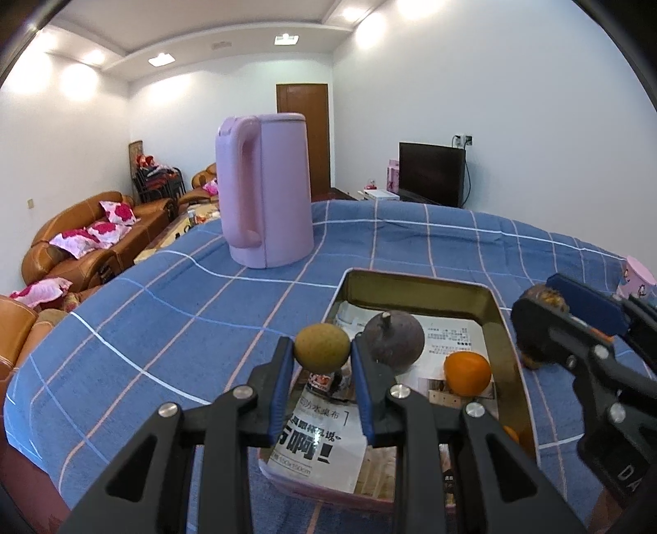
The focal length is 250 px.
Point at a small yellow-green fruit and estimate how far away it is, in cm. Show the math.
Pixel: (322, 346)
Opposite edges: (294, 349), (350, 349)
Span in the image = 350 - 294 = 56 px
Real span: about 2.5 cm
Depth = focal length * real span / span in the image = 250 * 2.5 / 56 = 11.2 cm
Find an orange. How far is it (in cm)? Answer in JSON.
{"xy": [468, 373], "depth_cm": 14.6}
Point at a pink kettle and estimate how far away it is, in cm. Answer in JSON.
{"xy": [265, 189], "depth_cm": 29.6}
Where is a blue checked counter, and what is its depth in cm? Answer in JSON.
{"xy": [164, 329], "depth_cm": 22.5}
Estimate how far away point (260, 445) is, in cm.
6.4
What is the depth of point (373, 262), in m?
0.349
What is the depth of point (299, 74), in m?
3.100
